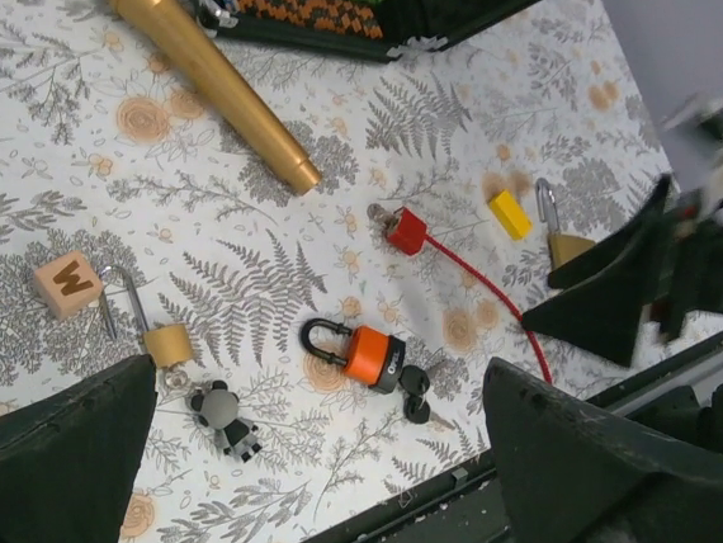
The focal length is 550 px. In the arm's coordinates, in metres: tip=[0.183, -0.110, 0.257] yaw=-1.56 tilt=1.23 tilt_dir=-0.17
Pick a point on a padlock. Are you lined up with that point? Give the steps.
Padlock: pixel (373, 359)
Where the gripper would land if it went straight down: (145, 427)
Offset right in the picture ≈ 0.165 m
Offset up in the picture ≈ 0.058 m
Picture right, in the arm's axes = (cos(yaw), sin(yaw)) = (cos(-1.56), sin(-1.56)) = (0.011, -1.000)
Picture up, in the arm's axes = (-sin(yaw), cos(yaw)) = (1.000, 0.011)
Move = offset right · picture right + offset up · picture up = 0.165 · (0.011, -1.000) + 0.058 · (1.000, 0.011) = (0.060, -0.164) m
Goal = tip + move = (0.183, -0.110) + (0.060, -0.164) = (0.243, -0.274) m
Length of the move = √(0.060² + (-0.164)²) = 0.175 m
Lined up (within 0.02 m)? 0.175 ≥ 0.02, so no
